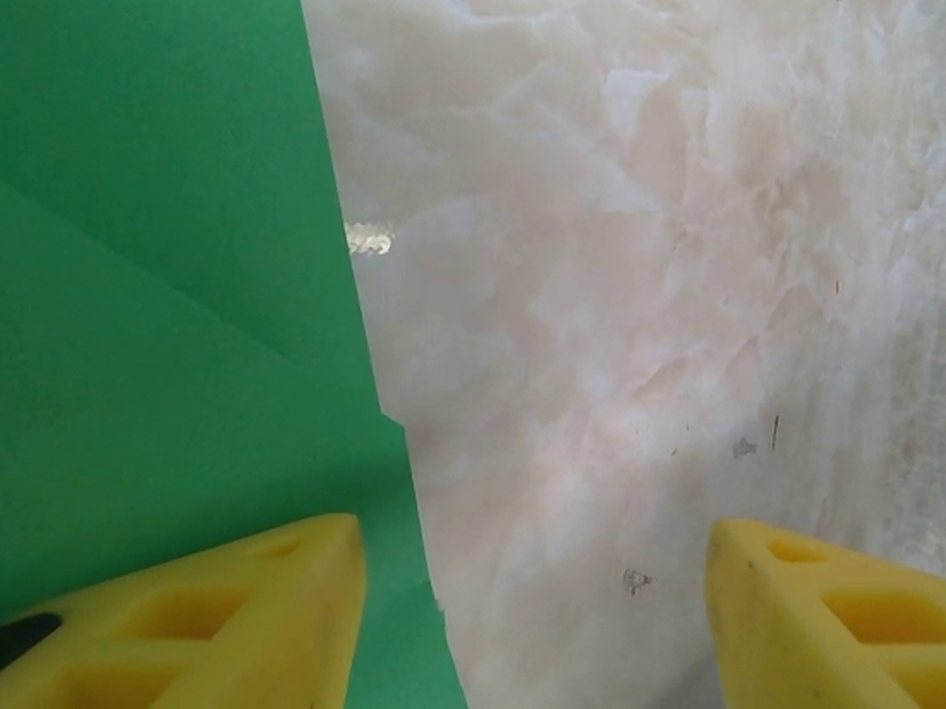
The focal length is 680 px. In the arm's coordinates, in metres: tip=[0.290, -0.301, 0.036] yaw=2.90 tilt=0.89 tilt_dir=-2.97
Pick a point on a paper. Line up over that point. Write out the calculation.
Paper: pixel (184, 392)
Going straight down, the gripper lands at: (431, 502)
Gap right in the image ≈ -0.037 m
Gap up in the image ≈ 0.026 m
Image right, in the arm's axes = (cos(yaw), sin(yaw)) = (cos(2.90), sin(2.90)) = (-0.971, 0.239)
Image up, in the arm's axes = (-sin(yaw), cos(yaw)) = (-0.239, -0.971)
Move = gap right · image right + gap up · image up = -0.037 · (-0.971, 0.239) + 0.026 · (-0.239, -0.971) = (0.030, -0.034) m
New position = tip + move = (0.290, -0.301) + (0.030, -0.034) = (0.320, -0.335) m
Distance to move = √(0.030² + (-0.034)²) = 0.045 m
Lined up to begin with (within 0.02 m)? 0.045 ≥ 0.02, so no
